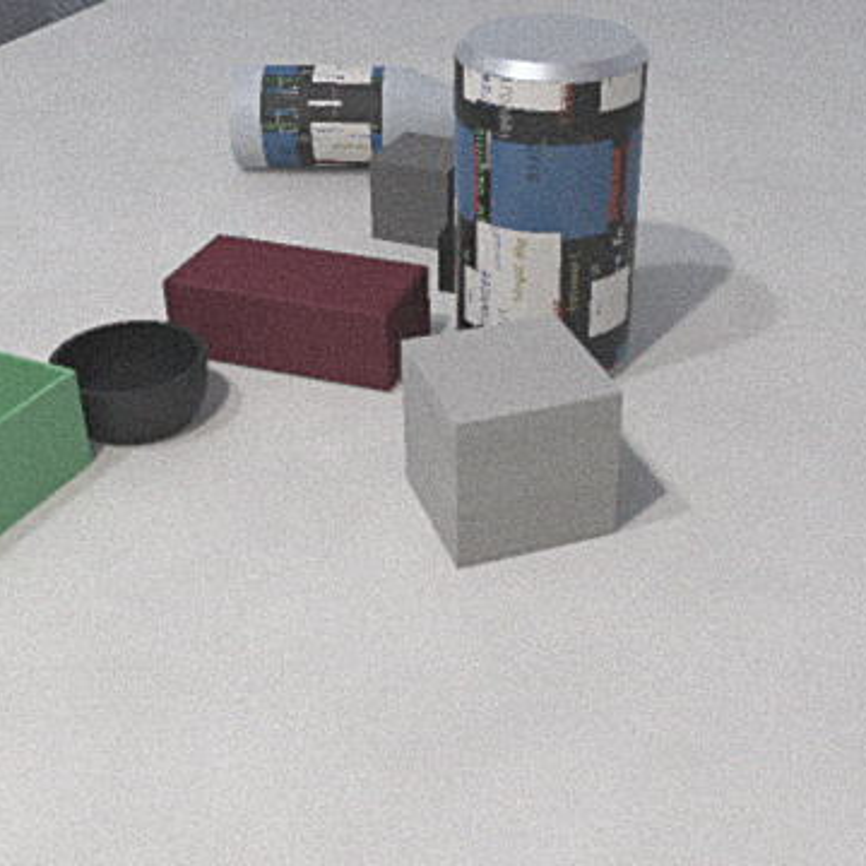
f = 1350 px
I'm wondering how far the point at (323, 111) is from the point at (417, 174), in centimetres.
9 cm
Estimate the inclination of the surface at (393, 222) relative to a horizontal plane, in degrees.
90 degrees
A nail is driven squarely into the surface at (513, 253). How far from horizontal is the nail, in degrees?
0 degrees
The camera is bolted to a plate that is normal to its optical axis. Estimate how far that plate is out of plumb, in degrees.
33 degrees
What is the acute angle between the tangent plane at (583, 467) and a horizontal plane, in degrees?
90 degrees
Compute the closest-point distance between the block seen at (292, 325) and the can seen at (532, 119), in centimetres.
1 cm
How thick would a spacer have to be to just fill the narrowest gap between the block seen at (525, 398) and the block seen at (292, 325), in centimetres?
5 cm
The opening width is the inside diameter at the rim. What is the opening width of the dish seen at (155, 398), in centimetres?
5 cm
